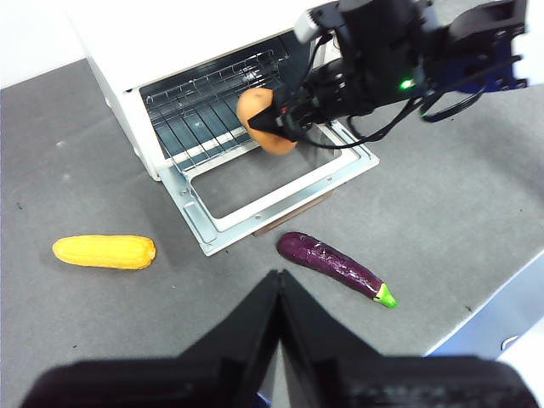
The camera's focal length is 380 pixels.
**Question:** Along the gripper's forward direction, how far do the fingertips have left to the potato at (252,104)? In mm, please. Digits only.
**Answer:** 404

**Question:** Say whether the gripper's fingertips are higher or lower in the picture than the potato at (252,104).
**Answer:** Lower

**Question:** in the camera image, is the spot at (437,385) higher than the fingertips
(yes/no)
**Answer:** No

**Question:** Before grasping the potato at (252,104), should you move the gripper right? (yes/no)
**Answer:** No

